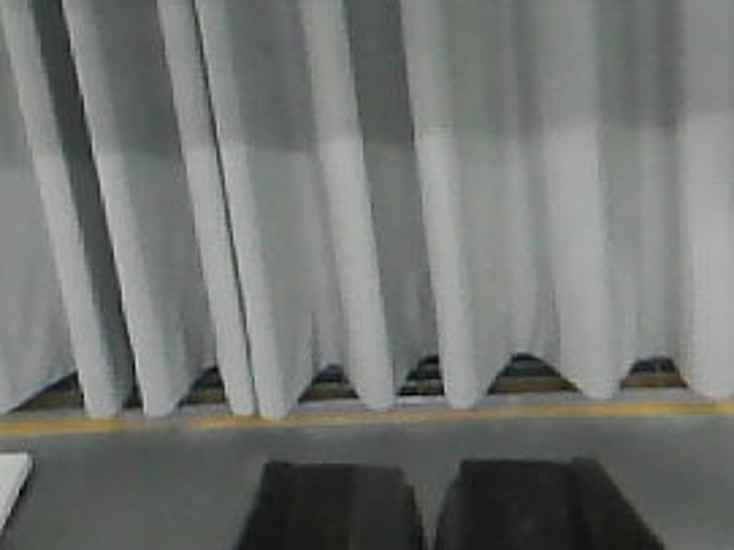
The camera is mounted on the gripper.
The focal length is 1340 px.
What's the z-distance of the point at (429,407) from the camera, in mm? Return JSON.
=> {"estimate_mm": 1727}
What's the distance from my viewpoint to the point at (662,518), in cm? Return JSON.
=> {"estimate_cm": 148.9}
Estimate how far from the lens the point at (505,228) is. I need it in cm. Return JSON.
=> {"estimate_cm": 162.7}
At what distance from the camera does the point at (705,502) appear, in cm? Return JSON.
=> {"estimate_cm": 154.5}
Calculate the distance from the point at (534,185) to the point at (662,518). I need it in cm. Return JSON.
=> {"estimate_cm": 41.1}
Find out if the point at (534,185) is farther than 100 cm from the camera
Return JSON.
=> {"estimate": true}
